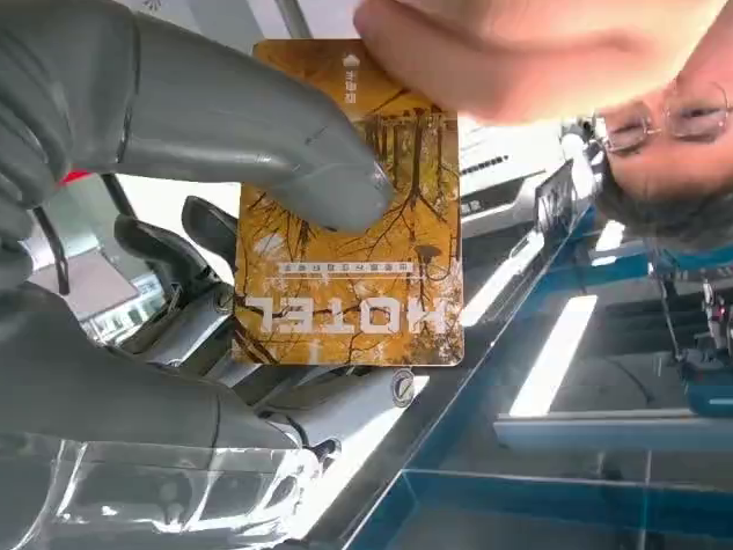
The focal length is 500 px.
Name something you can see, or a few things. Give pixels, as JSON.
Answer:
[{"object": "yellow hotel card", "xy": [369, 298]}]

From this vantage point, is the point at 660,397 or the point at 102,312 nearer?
the point at 102,312

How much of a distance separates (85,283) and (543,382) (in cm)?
240.6

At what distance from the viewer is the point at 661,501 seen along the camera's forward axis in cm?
181.2

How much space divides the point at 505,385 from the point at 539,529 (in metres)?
1.239

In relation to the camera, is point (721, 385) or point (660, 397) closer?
point (721, 385)

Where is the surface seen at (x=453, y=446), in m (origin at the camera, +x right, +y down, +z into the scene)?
(0.478, 0.945, 2.736)

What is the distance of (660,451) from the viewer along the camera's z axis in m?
2.182

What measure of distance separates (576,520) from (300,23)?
7.333 feet

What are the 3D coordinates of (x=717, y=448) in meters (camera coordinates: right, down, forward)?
(1.460, 0.724, 2.029)

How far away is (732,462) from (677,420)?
0.255 metres

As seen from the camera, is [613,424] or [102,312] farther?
[613,424]

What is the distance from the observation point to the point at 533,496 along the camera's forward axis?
2098 mm

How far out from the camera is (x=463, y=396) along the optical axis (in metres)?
2.975

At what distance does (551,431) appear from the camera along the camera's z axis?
245.4 centimetres

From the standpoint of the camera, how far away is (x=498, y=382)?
10.603 ft

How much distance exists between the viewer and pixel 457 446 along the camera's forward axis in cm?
276.6

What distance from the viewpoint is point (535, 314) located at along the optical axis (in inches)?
153.80
